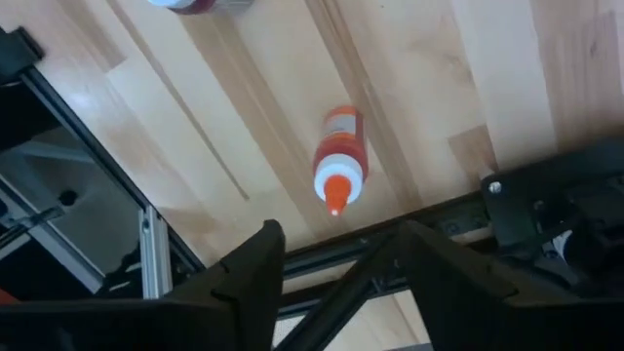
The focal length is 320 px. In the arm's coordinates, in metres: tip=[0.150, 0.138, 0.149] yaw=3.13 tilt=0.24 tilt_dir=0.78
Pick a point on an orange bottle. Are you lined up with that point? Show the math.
Orange bottle: at (337, 159)
Where the gripper would land: (363, 97)
Gap right in the image ≈ -0.010 m
Gap up in the image ≈ -0.011 m
Image right, in the arm's axes = (cos(yaw), sin(yaw)) = (cos(3.13), sin(3.13)) = (-1.000, 0.012)
Image up, in the arm's axes = (-sin(yaw), cos(yaw)) = (-0.012, -1.000)
Move = gap right × image right + gap up × image up = -0.010 × (-1.000, 0.012) + (-0.011) × (-0.012, -1.000) = (0.010, 0.011) m
Target = tip + move = (0.150, 0.138) + (0.010, 0.011) = (0.160, 0.149) m
Length of the move = √(0.010² + 0.011²) = 0.015 m
Lined up (within 0.02 m)? 0.015 < 0.02, so yes
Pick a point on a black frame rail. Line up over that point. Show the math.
Black frame rail: at (546, 195)
Where the gripper would land: (363, 97)
Gap right in the image ≈ 0.146 m
Gap up in the image ≈ -0.061 m
Image right, in the arm's axes = (cos(yaw), sin(yaw)) = (cos(3.13), sin(3.13)) = (-1.000, 0.012)
Image up, in the arm's axes = (-sin(yaw), cos(yaw)) = (-0.012, -1.000)
Move = gap right × image right + gap up × image up = 0.146 × (-1.000, 0.012) + (-0.061) × (-0.012, -1.000) = (-0.145, 0.063) m
Target = tip + move = (0.150, 0.138) + (-0.145, 0.063) = (0.005, 0.201) m
Length of the move = √((-0.145)² + 0.063²) = 0.158 m
Lined up before the move (within 0.02 m)? 0.158 ≥ 0.02, so no
